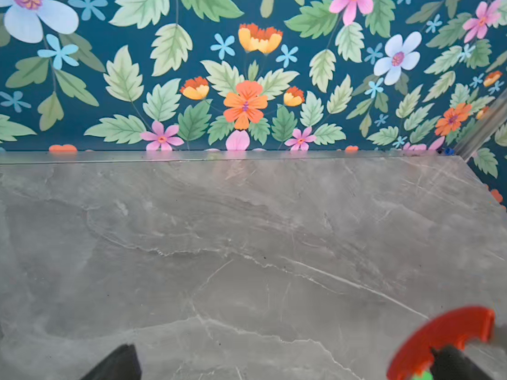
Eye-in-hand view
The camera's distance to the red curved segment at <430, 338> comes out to 265 mm.
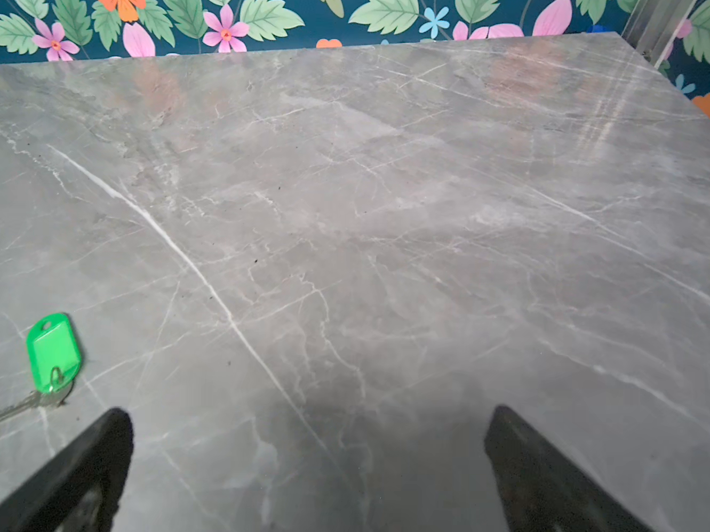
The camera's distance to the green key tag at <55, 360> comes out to 186 mm.
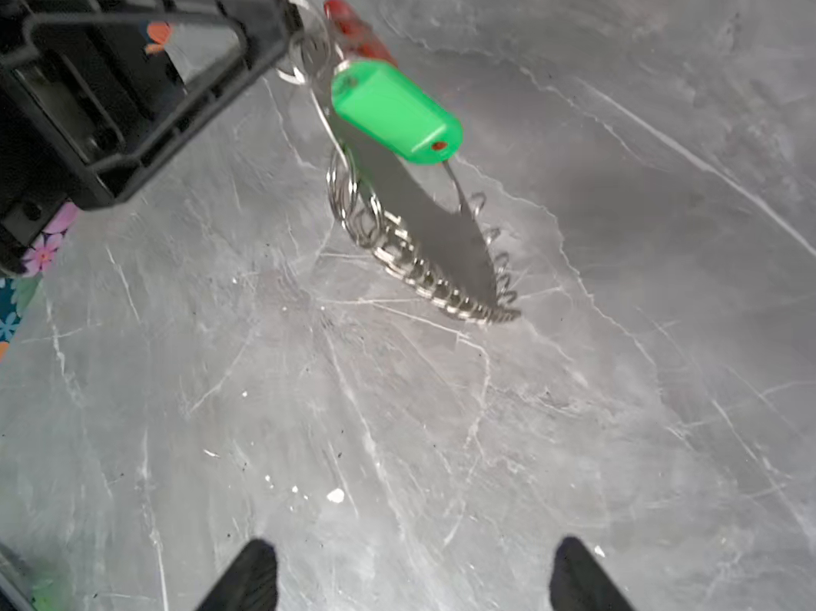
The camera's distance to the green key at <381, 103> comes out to 146 mm.
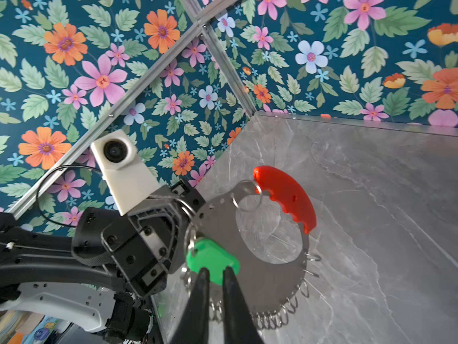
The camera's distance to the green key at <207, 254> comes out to 141 mm.
